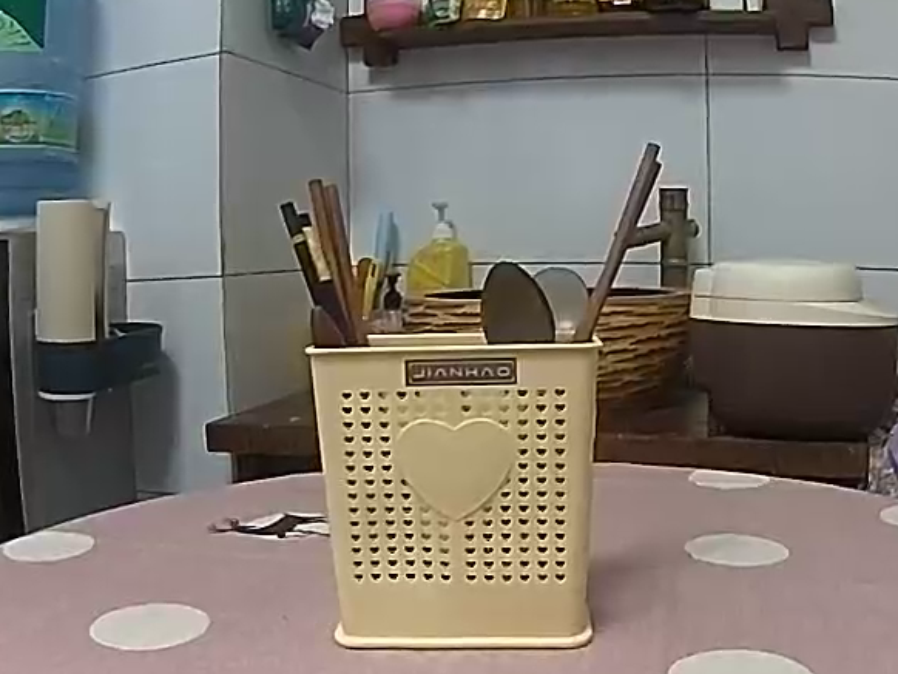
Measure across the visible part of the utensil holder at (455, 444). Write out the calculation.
Real size ≈ 13.0 cm
Opposite edges: (326, 492), (591, 492)
Apparent size = 591 − 326 = 265 px
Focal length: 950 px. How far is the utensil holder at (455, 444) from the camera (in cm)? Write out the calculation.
Distance from the camera = focal length × real size ÷ apparent size = 950 × 13.0 ÷ 265 = 46.6 cm
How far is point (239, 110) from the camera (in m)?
1.189
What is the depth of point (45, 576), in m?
0.574
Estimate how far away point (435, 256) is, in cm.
144.7
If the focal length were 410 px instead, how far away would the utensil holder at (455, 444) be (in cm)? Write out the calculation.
Distance from the camera = focal length × real size ÷ apparent size = 410 × 13.0 ÷ 265 = 20.1 cm
